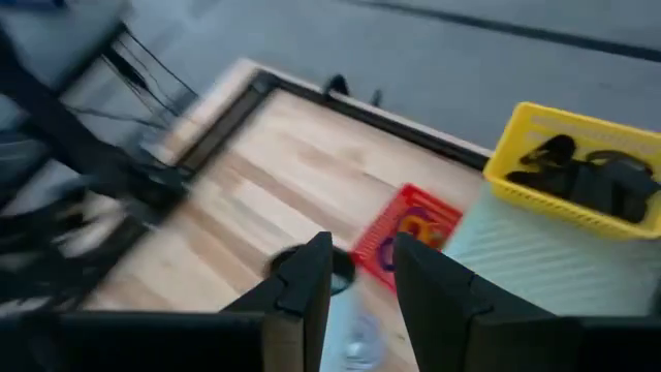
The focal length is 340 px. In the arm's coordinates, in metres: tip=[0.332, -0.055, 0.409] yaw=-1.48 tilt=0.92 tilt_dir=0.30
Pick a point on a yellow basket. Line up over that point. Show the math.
Yellow basket: at (538, 122)
Where the gripper would land: (420, 353)
Offset right in the picture ~ 0.171 m
Offset up in the picture ~ 0.221 m
Picture right, in the arm's axes = (cos(yaw), sin(yaw)) = (cos(-1.48), sin(-1.48)) = (0.091, -0.996)
Picture up, in the arm's axes = (-sin(yaw), cos(yaw)) = (0.996, 0.091)
Move = offset right * picture right + offset up * picture up = 0.171 * (0.091, -0.996) + 0.221 * (0.996, 0.091) = (0.236, -0.150) m
Goal = tip + move = (0.332, -0.055) + (0.236, -0.150) = (0.568, -0.205) m
Distance to move = sqrt(0.236**2 + (-0.150)**2) = 0.280 m
Lined up already (within 0.02 m)? 0.280 >= 0.02, so no
